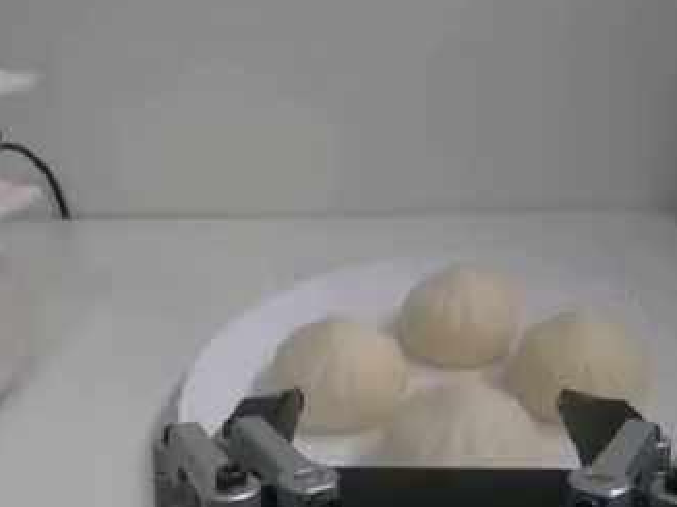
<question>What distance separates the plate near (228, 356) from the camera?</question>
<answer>0.440 meters</answer>
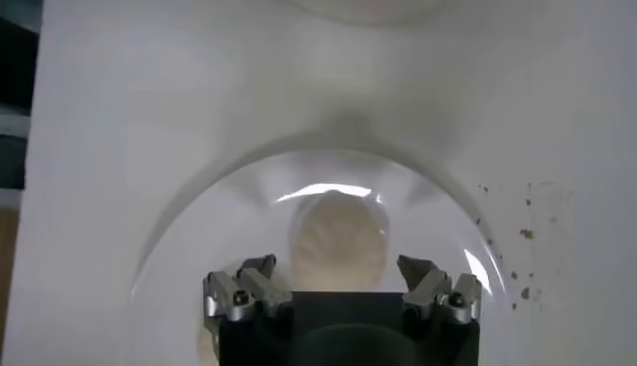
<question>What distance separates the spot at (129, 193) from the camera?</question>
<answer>0.271 meters</answer>
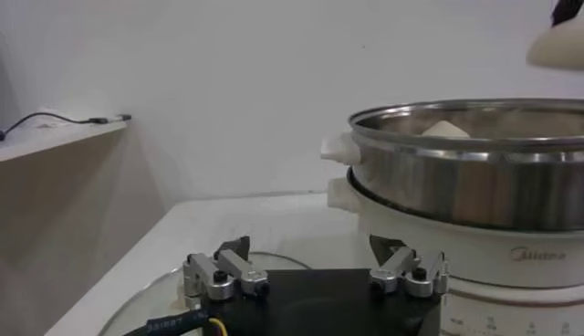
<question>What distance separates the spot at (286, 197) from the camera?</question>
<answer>0.712 meters</answer>
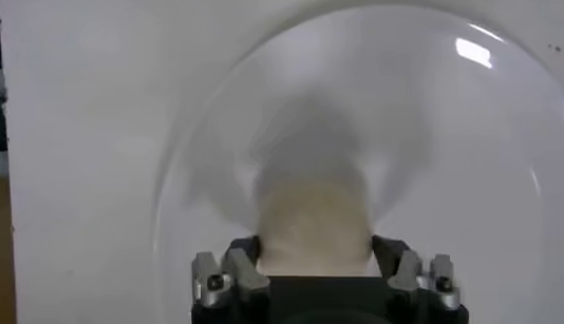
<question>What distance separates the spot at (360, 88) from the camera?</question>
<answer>0.235 meters</answer>
